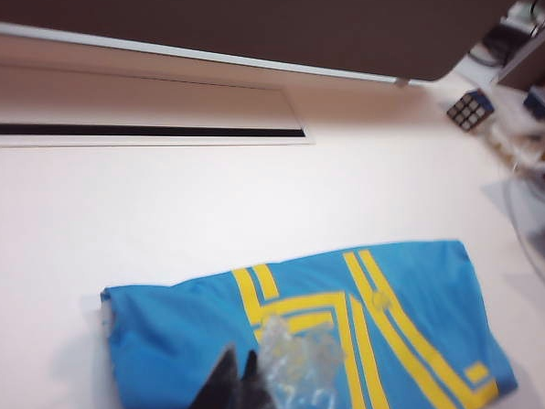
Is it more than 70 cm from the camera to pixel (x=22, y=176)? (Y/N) N
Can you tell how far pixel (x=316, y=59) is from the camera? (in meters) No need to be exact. 0.66
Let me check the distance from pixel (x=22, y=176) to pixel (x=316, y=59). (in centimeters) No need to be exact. 46
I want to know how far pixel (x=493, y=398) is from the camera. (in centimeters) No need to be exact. 40
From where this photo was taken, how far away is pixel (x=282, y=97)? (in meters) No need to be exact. 0.62
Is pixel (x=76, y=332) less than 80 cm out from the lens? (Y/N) Y
